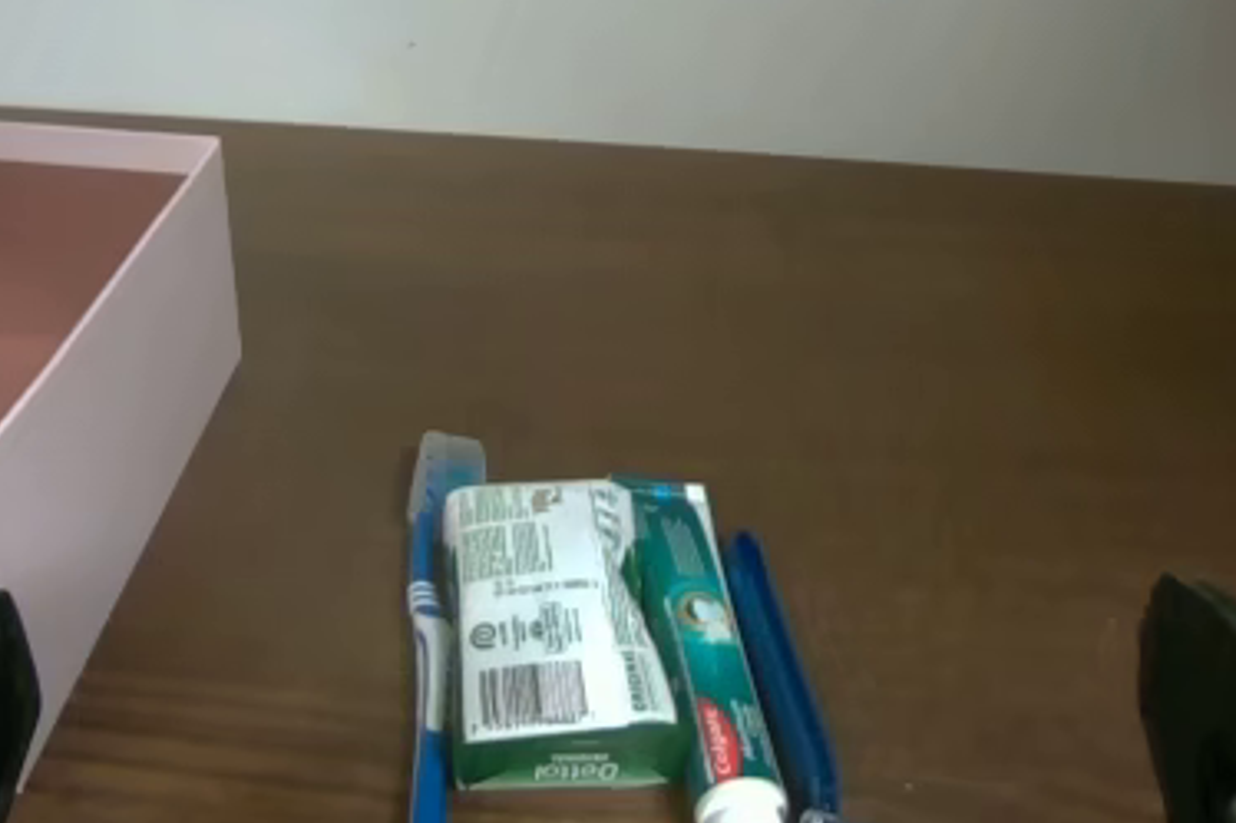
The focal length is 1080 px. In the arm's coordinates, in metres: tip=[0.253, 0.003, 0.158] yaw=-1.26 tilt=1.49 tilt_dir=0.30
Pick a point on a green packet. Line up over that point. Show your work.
Green packet: at (563, 722)
Spot straight below the gripper: below the image
Offset right in the image ~ 0.010 m
Offset up in the image ~ 0.101 m
Image right, in the arm's axes = (cos(yaw), sin(yaw)) = (cos(-1.26), sin(-1.26)) = (0.306, -0.952)
Image up, in the arm's axes = (-sin(yaw), cos(yaw)) = (0.952, 0.306)
Move = offset right * image right + offset up * image up = 0.010 * (0.306, -0.952) + 0.101 * (0.952, 0.306) = (0.099, 0.021) m
New position = tip + move = (0.253, 0.003) + (0.099, 0.021) = (0.352, 0.024) m
Length of the move = sqrt(0.099**2 + 0.021**2) = 0.101 m
Already lined up (within 0.02 m)? 0.101 >= 0.02, so no
